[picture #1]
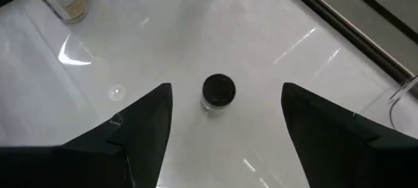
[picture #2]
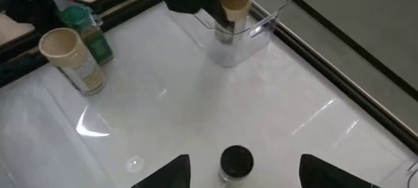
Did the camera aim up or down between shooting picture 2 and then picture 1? down
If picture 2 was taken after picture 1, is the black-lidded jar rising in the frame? no
